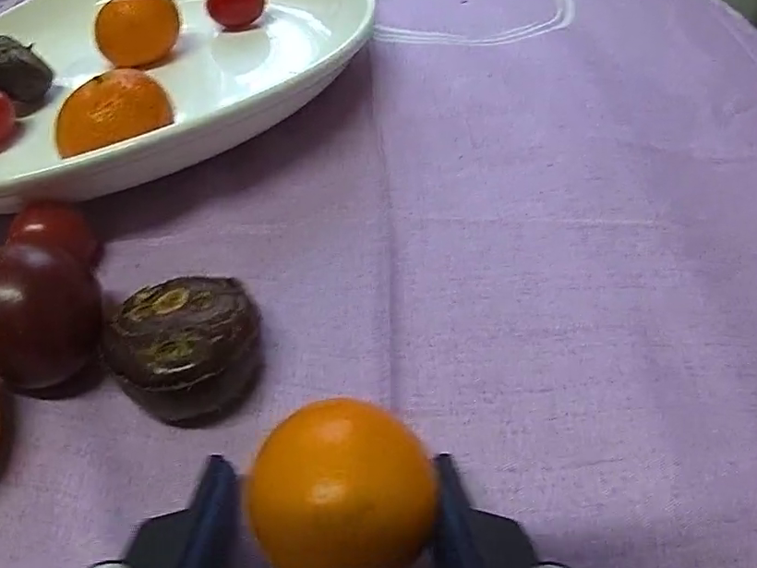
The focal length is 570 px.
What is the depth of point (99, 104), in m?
0.170
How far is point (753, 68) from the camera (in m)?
0.240
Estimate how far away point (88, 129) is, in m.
0.170
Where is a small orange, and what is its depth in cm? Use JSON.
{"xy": [343, 494], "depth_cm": 9.4}
